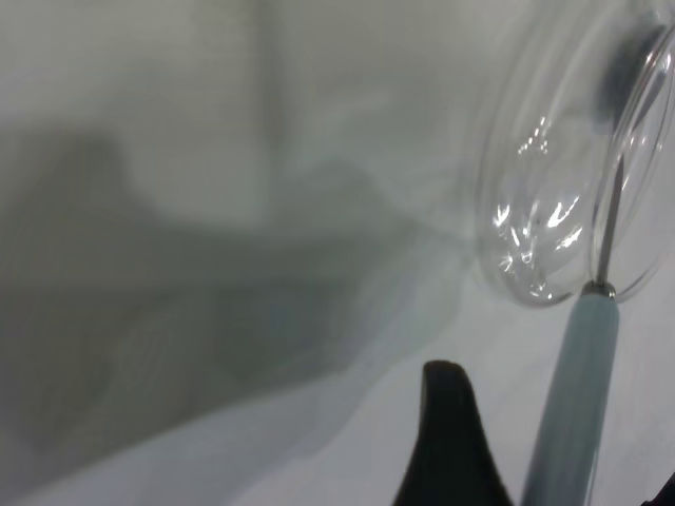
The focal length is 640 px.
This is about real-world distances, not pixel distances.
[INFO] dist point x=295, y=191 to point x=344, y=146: 13 millimeters
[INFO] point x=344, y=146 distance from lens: 118 millimeters
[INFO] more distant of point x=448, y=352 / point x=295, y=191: point x=448, y=352
